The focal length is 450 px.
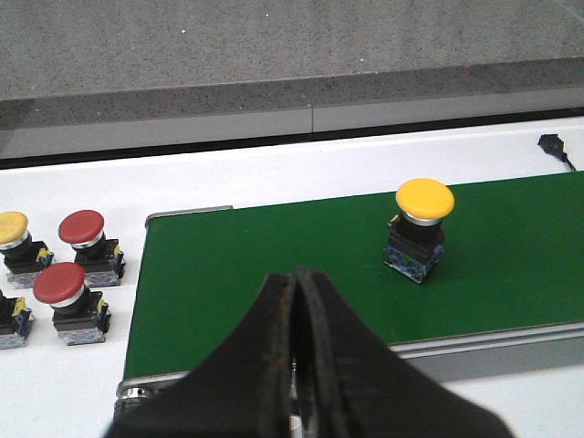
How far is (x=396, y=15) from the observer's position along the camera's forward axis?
2.111 ft

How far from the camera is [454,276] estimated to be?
0.346 meters

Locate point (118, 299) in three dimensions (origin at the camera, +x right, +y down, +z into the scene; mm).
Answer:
(-165, 95, 424)

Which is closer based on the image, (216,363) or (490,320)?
(216,363)

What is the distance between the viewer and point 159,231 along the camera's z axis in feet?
1.287

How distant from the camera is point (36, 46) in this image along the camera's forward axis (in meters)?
0.608

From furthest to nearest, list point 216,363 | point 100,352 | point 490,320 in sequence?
point 100,352 > point 490,320 > point 216,363

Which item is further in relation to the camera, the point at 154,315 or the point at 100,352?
the point at 100,352

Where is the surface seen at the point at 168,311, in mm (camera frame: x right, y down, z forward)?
(-93, 84, 334)

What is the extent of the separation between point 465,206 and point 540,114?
30.3 cm

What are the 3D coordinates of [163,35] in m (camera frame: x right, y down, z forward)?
(-0.177, -0.225, 0.619)

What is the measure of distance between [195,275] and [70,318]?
10.8 centimetres

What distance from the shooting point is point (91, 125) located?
0.547 meters

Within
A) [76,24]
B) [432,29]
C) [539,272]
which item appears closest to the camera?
[539,272]

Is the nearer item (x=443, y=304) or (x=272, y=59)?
(x=443, y=304)

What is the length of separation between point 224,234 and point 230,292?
0.060 m

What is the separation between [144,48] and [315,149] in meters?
0.259

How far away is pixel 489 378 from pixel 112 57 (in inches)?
21.56

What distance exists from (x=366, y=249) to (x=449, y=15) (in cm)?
43.0

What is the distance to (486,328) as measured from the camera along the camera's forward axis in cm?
31.4

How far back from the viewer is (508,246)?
0.365m

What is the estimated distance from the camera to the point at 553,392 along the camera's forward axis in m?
0.344

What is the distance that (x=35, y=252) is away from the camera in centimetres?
41.9
